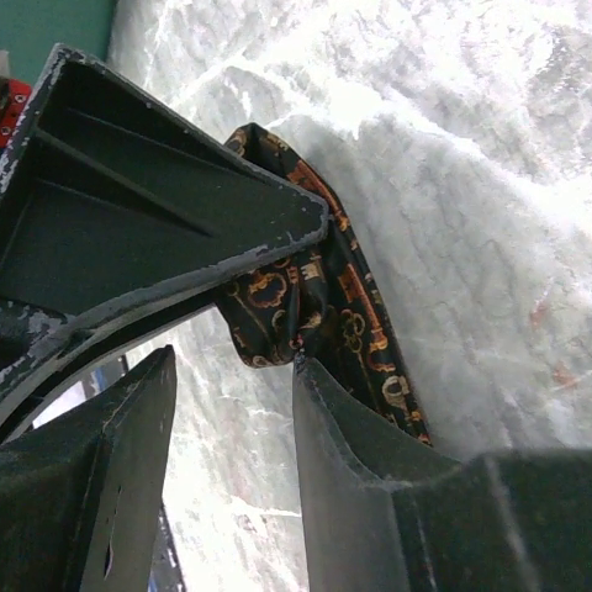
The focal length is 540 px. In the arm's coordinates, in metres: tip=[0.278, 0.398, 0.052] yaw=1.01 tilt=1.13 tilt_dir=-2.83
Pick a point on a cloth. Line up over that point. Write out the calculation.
Cloth: pixel (302, 308)
Spot straight below the gripper: (266, 353)
Gap right in the image ≈ 0.005 m
Gap up in the image ≈ 0.013 m
Image right, in the arm's axes = (cos(yaw), sin(yaw)) = (cos(1.01), sin(1.01)) = (0.532, 0.847)
Image up, in the arm's axes = (-sin(yaw), cos(yaw)) = (-0.847, 0.532)
Move = gap right × image right + gap up × image up = 0.005 × (0.532, 0.847) + 0.013 × (-0.847, 0.532) = (-0.008, 0.011) m
New position = tip + move = (0.278, 0.398) + (-0.008, 0.011) = (0.270, 0.409) m
Length of the move = √((-0.008)² + 0.011²) = 0.014 m
Lined up to begin with (within 0.02 m)? 0.014 < 0.02, so yes
